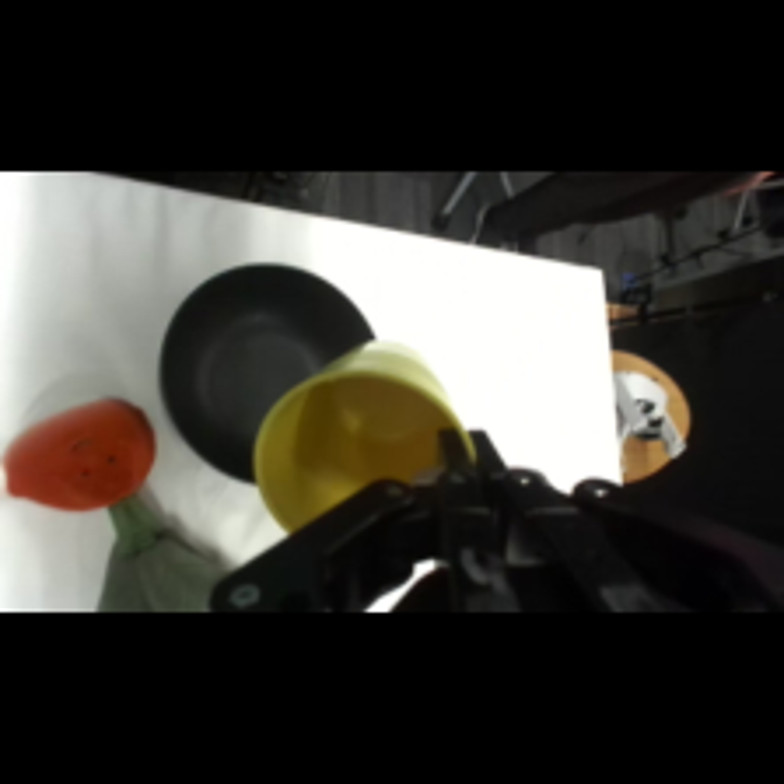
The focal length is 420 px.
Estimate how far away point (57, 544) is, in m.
0.298
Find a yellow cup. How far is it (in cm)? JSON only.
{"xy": [358, 439], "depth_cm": 21.2}
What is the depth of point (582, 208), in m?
1.434
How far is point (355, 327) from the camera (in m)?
0.375
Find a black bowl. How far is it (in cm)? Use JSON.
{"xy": [246, 358], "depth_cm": 37.0}
